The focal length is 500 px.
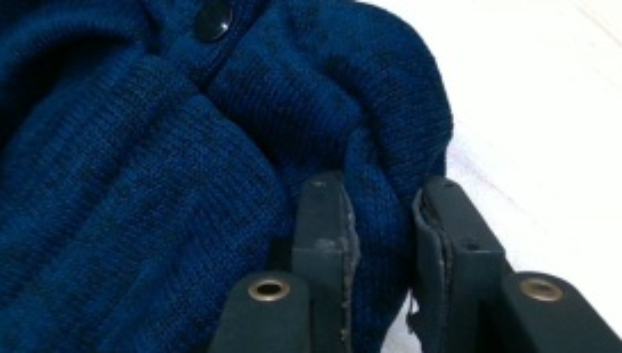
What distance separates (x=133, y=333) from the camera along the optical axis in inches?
3.68

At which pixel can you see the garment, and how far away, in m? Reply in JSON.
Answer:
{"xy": [78, 171], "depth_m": 0.103}

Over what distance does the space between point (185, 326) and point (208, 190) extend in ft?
0.082

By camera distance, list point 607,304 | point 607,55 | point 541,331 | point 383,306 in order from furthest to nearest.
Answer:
point 607,55 → point 607,304 → point 383,306 → point 541,331

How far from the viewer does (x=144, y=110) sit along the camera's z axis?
10.2 cm

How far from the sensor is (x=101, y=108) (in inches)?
4.17

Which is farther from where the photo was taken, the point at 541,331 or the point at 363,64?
the point at 363,64

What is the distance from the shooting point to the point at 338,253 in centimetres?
7.4

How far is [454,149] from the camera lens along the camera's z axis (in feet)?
0.579

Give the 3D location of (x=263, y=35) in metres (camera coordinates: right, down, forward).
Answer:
(-0.010, -0.030, 0.105)

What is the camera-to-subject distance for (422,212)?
3.54 inches

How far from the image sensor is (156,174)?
98 millimetres

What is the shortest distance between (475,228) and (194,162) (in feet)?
0.172

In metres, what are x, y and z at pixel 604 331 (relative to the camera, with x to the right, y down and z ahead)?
(0.036, 0.019, 0.059)

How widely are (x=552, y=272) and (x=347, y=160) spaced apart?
104 mm

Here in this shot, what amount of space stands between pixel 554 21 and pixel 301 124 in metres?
0.154

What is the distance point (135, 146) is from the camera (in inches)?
4.00

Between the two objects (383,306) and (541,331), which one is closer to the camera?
(541,331)
